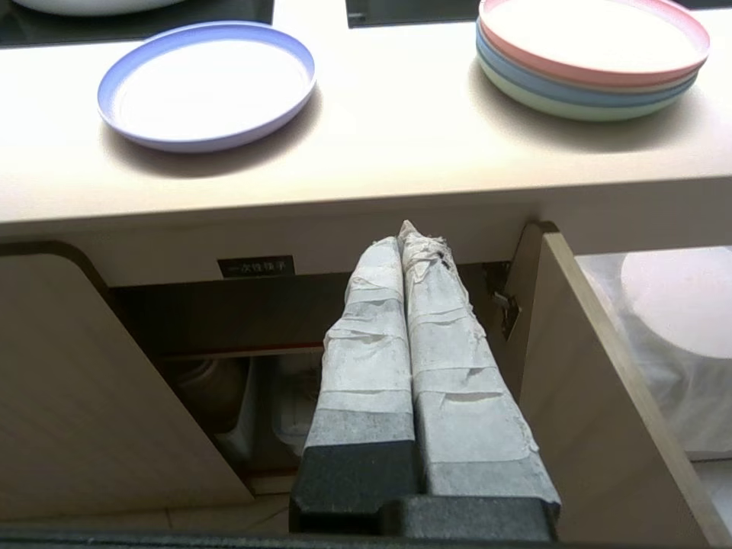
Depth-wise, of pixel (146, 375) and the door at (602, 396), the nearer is the door at (602, 396).
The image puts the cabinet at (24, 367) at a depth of 536 millimeters.
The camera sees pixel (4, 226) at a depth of 369 millimeters.
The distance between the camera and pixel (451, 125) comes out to 435 millimeters.
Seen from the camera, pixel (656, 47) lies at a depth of 472 millimeters.
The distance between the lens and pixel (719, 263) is 877 millimeters.
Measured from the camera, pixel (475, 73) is 485 millimeters away.
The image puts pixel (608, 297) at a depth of 841 millimeters.
